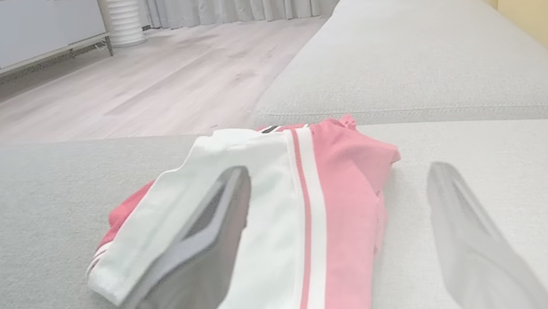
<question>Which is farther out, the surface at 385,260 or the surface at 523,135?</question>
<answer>the surface at 523,135</answer>
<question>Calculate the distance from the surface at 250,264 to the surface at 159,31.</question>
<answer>395.5cm</answer>
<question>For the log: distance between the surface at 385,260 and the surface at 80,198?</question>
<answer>28.4cm</answer>
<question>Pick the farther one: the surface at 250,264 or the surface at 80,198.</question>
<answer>the surface at 80,198</answer>
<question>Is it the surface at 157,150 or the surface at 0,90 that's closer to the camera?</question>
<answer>the surface at 157,150</answer>
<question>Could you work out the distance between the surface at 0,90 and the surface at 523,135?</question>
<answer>284.9cm</answer>
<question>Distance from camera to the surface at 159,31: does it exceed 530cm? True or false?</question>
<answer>false</answer>
